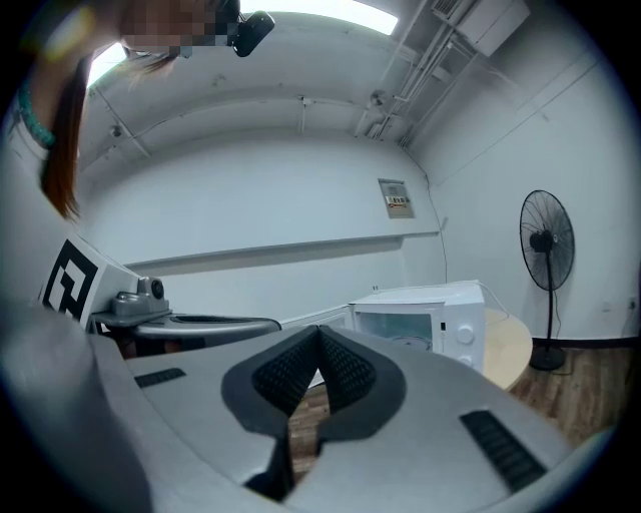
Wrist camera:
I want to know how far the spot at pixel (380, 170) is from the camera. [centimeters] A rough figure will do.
~173 centimeters.
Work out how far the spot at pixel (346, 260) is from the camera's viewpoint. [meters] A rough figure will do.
~1.52 meters.
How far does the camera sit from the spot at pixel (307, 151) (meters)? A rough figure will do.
~1.57 meters.
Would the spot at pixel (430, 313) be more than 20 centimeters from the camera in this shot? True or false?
True.
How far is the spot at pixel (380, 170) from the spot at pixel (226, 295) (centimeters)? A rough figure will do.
~221 centimeters.
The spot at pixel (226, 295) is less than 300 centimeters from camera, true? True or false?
True.
